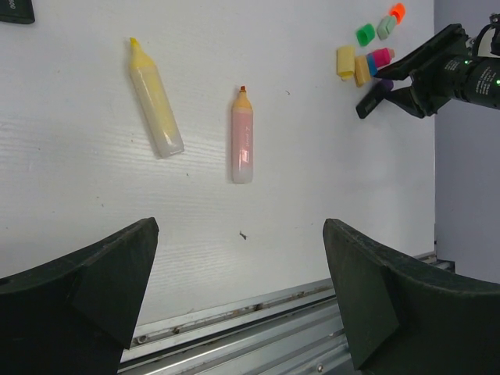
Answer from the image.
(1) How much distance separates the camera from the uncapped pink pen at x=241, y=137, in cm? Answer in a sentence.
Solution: The uncapped pink pen at x=241, y=137 lies at roughly 31.9 centimeters from the camera.
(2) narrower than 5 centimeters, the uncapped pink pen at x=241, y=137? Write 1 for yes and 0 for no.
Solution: 1
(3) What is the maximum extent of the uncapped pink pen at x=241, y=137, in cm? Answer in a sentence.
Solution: The actual length of the uncapped pink pen at x=241, y=137 is close to 10.3 centimeters.
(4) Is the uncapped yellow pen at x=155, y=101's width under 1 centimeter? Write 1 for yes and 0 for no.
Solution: 0
